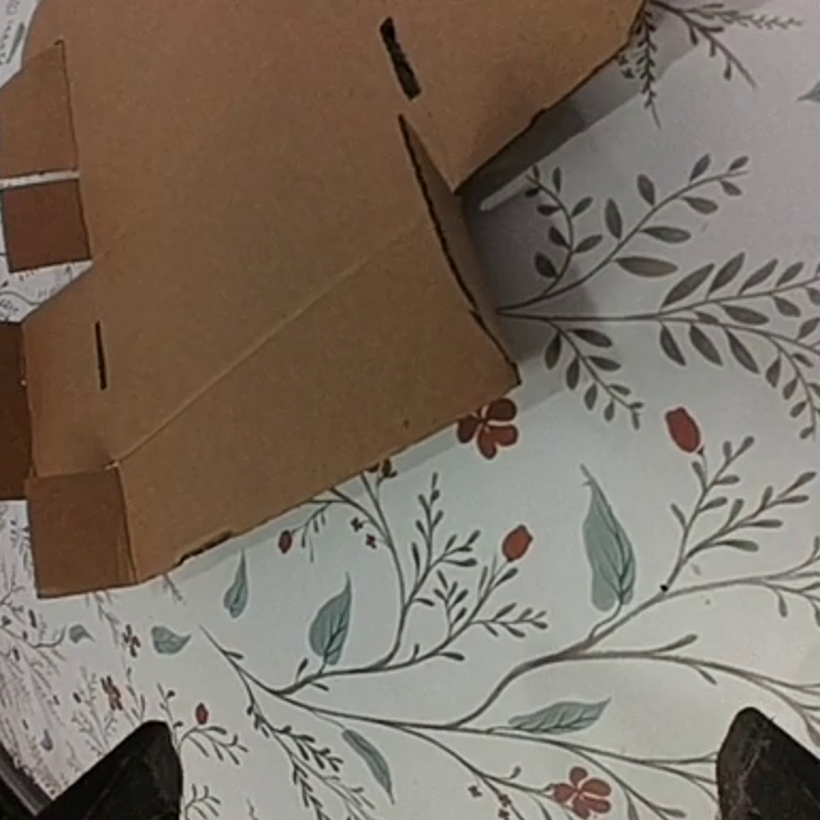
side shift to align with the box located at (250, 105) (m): left by 0.062
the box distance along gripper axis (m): 0.174
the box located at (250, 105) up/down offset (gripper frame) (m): up by 0.079
